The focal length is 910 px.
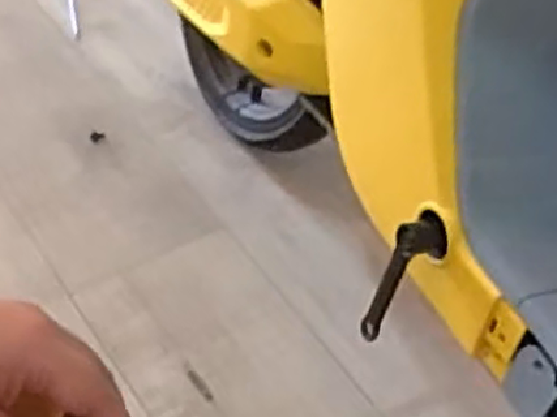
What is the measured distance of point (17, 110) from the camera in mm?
1147

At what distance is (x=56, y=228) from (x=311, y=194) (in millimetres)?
296

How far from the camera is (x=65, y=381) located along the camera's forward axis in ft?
1.237

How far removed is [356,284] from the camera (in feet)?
3.201

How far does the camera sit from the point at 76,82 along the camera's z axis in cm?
119.5

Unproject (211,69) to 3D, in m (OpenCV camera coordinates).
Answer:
(-0.080, -0.162, 1.099)

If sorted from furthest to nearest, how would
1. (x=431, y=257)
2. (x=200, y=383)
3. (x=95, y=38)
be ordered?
(x=95, y=38) → (x=200, y=383) → (x=431, y=257)

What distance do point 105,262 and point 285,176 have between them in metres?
0.241

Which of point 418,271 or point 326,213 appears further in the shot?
point 326,213

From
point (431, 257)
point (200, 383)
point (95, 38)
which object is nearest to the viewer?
point (431, 257)

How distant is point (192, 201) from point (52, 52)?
0.348 m

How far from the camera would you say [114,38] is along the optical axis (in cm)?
126.6

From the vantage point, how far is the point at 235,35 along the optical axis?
0.896 metres

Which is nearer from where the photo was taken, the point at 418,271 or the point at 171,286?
the point at 418,271

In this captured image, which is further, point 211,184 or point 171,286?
point 211,184

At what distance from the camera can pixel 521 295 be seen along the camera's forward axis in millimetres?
631

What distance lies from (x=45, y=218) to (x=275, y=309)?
29.3 centimetres

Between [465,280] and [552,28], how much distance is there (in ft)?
0.596

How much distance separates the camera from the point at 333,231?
3.410 feet

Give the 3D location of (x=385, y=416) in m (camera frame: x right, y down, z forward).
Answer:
(0.104, 0.203, 0.885)

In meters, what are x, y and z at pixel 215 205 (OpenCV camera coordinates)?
(-0.072, -0.003, 1.051)

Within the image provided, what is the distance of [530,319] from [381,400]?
300 millimetres

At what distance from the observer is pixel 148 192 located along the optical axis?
3.463 feet
